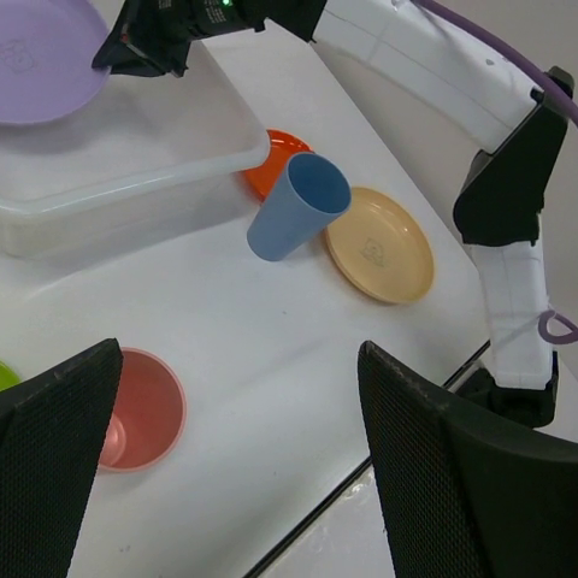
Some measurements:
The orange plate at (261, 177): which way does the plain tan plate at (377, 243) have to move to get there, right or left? Left.
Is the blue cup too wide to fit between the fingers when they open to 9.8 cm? No.
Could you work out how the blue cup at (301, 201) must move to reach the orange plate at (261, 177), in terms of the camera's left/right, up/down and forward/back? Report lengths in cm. Left: 4.0 cm, up: 6.5 cm, forward: 16.3 cm.
